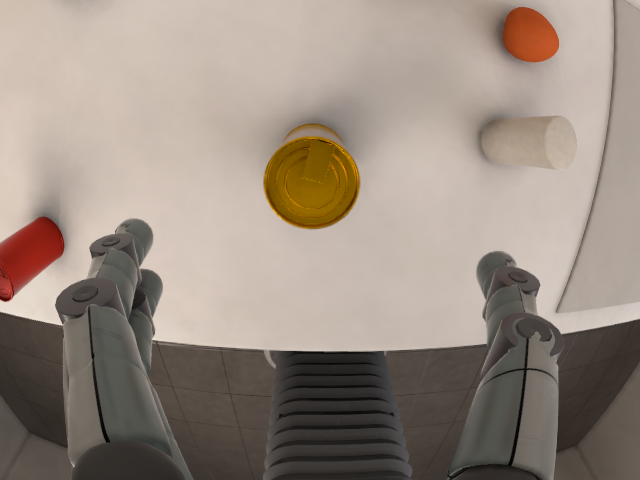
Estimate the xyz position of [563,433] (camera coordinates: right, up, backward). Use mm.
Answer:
(2295, -1824, -2158)

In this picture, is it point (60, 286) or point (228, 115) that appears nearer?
point (228, 115)

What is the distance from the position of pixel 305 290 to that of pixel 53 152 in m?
0.319

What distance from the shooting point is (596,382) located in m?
1.850

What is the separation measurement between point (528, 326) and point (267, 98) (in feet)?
0.842

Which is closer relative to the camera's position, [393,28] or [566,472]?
[393,28]

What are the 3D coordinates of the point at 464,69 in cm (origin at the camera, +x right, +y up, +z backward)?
(12.9, 15.3, -25.1)

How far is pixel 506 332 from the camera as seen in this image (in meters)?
0.076

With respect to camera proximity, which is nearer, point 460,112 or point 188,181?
point 460,112

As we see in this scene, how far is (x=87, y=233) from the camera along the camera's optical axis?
1.020ft

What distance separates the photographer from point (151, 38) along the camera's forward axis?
0.766 feet

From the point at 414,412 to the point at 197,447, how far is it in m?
1.529

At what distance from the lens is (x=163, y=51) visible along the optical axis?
9.44 inches

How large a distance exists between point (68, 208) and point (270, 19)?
0.290 meters

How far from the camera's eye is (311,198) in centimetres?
20.1

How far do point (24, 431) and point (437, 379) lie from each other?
160.64 inches

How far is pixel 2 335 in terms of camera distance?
5.136ft

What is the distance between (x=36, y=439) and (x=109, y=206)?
4.017m

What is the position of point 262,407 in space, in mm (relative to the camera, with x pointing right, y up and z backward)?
(-329, -959, -1718)

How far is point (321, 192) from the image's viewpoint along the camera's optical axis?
200 mm

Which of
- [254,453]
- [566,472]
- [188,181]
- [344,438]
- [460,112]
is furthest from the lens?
[566,472]

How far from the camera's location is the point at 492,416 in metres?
0.054

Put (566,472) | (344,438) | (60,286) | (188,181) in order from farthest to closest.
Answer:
(566,472)
(344,438)
(60,286)
(188,181)
